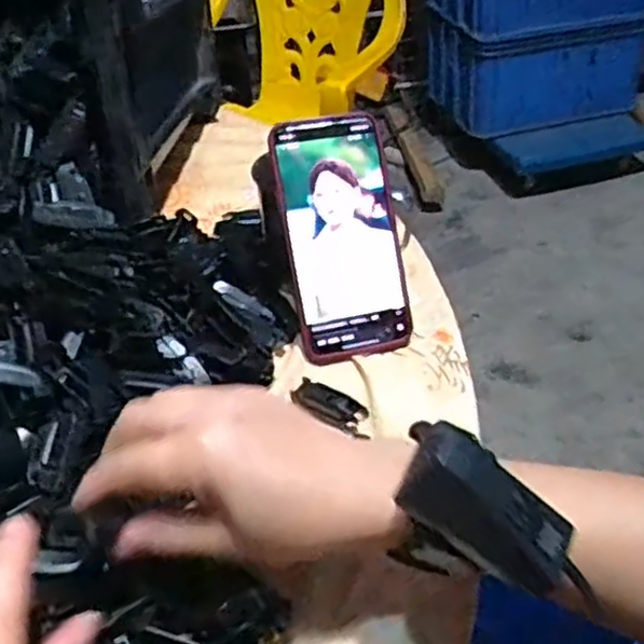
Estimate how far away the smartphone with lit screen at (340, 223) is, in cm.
50.8
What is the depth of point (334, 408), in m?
0.455
